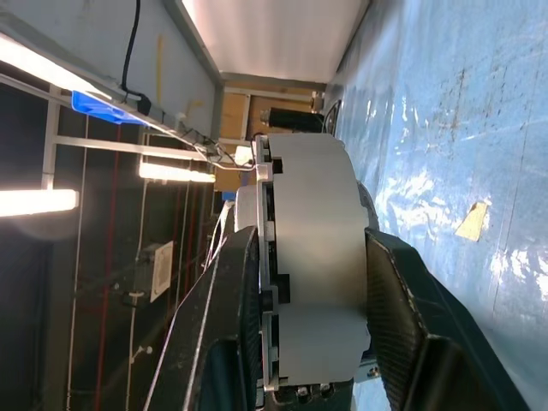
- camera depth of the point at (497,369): 5.7 cm.
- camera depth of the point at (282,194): 9.3 cm.
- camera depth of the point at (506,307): 18.3 cm.
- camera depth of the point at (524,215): 18.0 cm.
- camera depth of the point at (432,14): 34.7 cm.
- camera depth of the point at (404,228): 33.9 cm.
